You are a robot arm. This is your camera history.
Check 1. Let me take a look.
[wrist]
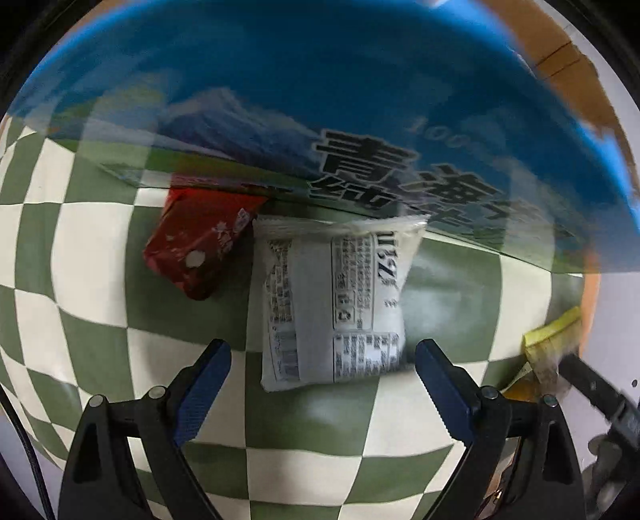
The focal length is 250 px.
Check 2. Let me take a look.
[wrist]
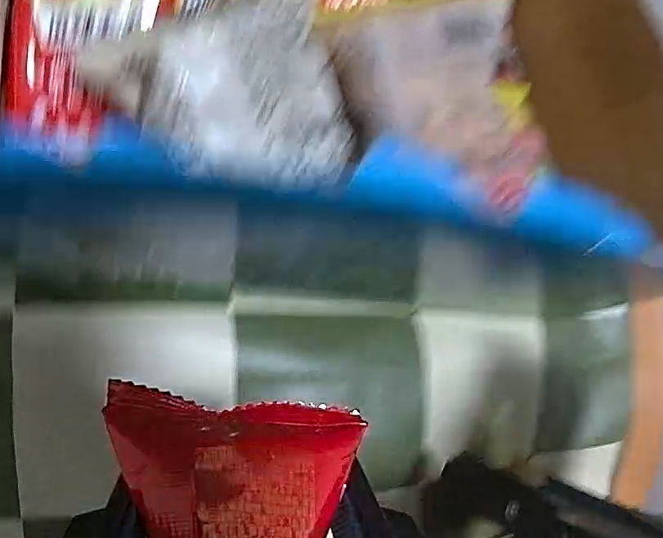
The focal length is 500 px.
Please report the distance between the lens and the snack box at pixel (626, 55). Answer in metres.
0.195
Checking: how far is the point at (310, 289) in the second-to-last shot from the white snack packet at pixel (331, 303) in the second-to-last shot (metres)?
0.010
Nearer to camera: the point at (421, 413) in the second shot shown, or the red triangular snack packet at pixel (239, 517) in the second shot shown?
red triangular snack packet at pixel (239, 517) in the second shot shown
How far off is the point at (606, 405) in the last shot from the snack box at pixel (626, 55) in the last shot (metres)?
0.177
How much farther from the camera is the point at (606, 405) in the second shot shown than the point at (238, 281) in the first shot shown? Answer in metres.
0.123
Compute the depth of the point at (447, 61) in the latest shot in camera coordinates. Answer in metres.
0.144
